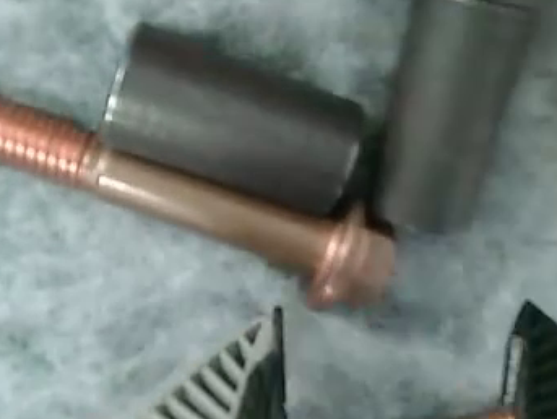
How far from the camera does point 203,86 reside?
0.110m

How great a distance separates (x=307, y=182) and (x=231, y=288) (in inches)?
0.99

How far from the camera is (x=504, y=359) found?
0.413 ft

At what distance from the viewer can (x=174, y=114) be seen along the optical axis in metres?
0.111

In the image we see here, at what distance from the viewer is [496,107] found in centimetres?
10.9

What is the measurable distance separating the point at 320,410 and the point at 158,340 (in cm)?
3.2

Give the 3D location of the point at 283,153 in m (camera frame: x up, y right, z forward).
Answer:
(0.008, 0.001, 0.111)

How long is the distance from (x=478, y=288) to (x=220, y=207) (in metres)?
0.046

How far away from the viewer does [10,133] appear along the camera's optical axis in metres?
0.117

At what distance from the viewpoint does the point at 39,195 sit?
124 millimetres

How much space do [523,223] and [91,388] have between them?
0.081 metres

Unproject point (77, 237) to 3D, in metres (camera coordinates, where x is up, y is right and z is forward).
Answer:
(-0.005, -0.033, 0.126)

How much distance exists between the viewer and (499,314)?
0.124 metres

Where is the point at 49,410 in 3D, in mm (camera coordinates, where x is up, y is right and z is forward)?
(-36, -41, 135)

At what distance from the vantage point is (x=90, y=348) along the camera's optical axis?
0.131m

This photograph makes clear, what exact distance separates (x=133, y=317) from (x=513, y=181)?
0.225 ft

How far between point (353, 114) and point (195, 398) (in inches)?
1.89

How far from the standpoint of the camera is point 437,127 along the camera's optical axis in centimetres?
11.0
